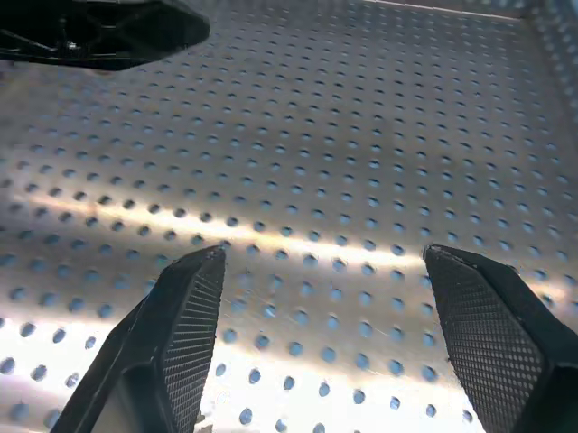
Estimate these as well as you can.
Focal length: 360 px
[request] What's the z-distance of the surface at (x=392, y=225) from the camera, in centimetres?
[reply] 25.8 cm
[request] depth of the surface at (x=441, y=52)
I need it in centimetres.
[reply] 38.3 cm
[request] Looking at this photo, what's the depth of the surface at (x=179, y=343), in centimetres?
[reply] 6.7 cm
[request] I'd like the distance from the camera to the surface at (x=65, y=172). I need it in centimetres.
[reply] 26.7 cm
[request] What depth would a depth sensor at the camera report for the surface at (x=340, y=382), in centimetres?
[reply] 20.3 cm
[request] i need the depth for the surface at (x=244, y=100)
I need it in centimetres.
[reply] 32.2 cm
